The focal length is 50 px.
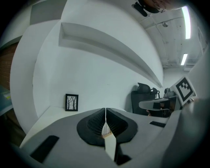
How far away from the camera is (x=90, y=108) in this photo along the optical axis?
47.1 centimetres

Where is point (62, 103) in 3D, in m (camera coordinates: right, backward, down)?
(-0.383, -0.350, 0.179)

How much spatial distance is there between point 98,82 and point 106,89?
12.0 cm

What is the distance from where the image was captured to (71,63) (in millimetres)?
370

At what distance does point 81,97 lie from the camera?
16.85 inches

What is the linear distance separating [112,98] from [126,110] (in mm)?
402

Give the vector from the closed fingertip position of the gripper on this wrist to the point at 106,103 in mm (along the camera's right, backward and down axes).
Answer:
(9, -443, 176)

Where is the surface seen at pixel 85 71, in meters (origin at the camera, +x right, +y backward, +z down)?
(-0.179, -0.432, -0.117)

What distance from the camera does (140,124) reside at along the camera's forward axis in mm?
41

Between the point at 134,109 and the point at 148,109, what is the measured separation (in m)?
0.638

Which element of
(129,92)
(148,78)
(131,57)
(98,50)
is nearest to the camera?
(98,50)

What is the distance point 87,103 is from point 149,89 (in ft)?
3.329

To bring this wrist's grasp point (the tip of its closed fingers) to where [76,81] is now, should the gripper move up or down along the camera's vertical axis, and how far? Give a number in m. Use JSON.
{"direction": "up", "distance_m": 0.079}

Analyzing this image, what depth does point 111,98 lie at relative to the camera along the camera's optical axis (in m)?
0.576

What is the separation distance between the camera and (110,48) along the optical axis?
0.516 metres

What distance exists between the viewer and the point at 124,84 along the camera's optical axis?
661 mm

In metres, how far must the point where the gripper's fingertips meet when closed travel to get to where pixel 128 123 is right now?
0.066

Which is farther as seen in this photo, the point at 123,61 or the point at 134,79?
the point at 134,79

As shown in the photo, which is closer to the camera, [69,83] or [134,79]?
[69,83]

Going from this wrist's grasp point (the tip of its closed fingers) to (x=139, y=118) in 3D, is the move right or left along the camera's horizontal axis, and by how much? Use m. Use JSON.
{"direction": "right", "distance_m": 0.037}

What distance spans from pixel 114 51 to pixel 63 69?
58.8 centimetres

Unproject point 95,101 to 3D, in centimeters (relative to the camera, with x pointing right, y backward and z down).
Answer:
(-10.3, -49.2, 18.4)

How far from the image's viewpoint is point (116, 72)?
0.584m

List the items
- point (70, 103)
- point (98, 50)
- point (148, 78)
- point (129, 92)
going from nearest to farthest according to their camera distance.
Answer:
point (70, 103) < point (98, 50) < point (129, 92) < point (148, 78)

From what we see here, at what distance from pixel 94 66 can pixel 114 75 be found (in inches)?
9.56

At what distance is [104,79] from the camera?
522 mm

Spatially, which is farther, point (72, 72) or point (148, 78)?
point (148, 78)
